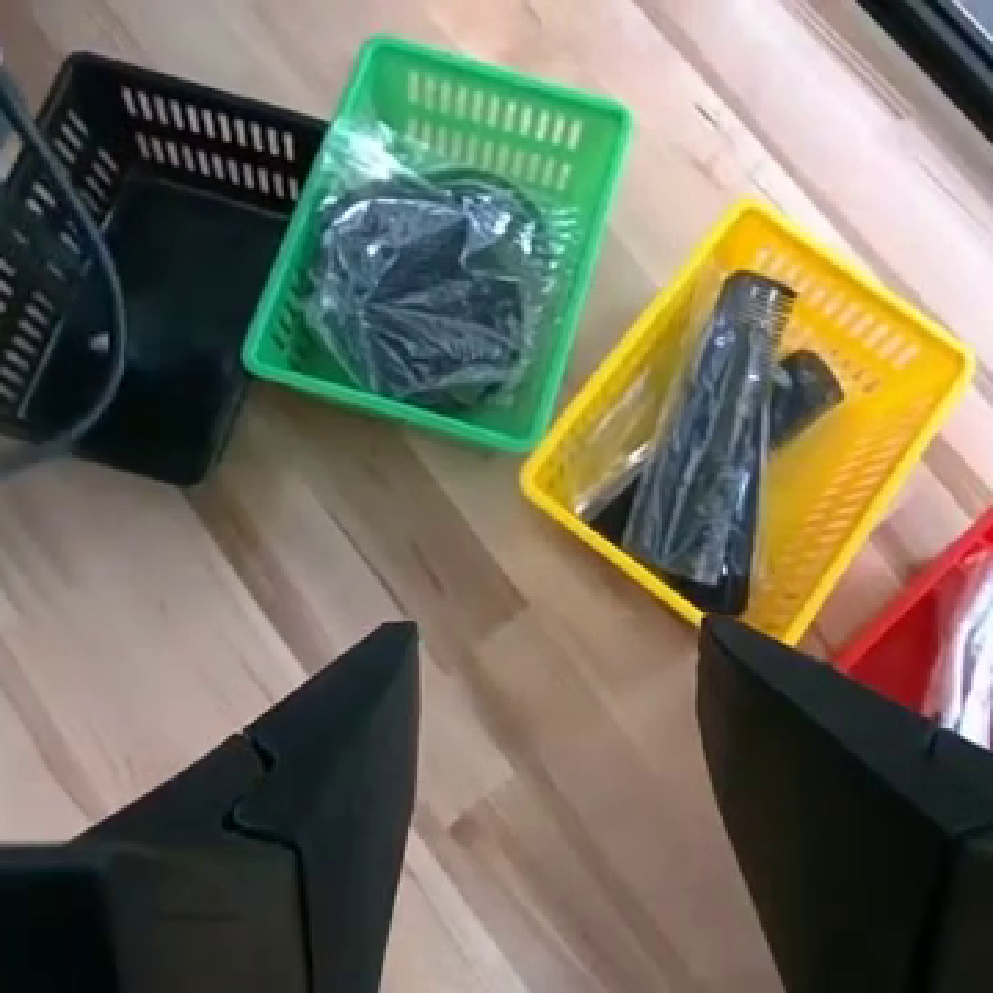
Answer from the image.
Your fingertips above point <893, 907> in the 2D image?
Yes.

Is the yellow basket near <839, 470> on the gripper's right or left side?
Right, no doubt.

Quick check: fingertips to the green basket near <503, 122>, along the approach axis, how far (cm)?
Still 31.2 cm.

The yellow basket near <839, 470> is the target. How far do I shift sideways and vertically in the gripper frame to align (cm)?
In the end effector's frame, pointing the fingers straight at the yellow basket near <839, 470> calls for a shift of 13.7 cm to the right and 6.5 cm down.

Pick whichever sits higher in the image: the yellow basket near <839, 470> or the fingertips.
The yellow basket near <839, 470> is higher in the image.

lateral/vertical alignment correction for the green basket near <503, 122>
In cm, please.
The move is 0.3 cm to the left and 7.2 cm up.

